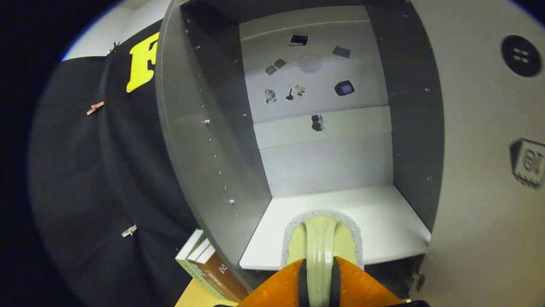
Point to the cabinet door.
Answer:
[498, 191]

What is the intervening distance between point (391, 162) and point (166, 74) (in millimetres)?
538

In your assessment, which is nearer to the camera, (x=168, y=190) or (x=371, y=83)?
(x=371, y=83)

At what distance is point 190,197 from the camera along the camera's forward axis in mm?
258

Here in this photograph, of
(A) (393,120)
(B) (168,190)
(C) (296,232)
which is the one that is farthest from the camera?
(B) (168,190)

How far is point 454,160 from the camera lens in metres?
0.170

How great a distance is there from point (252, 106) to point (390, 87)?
0.347 m

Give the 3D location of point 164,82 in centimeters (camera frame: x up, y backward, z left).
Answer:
(11.1, -22.7, 15.2)

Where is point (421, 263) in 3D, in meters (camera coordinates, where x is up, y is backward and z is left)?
(-0.239, -0.243, -0.270)

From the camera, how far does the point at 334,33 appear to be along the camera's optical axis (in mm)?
410

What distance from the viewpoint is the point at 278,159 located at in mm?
542

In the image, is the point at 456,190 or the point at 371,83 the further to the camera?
the point at 371,83

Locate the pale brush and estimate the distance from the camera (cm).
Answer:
(321,237), 14.7 cm

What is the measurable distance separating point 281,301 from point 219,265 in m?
0.474

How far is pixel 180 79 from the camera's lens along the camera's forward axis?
0.262m

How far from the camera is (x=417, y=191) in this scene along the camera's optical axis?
1.018 ft

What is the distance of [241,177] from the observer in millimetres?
421

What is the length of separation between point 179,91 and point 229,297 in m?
0.669

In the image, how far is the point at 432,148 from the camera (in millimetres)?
244
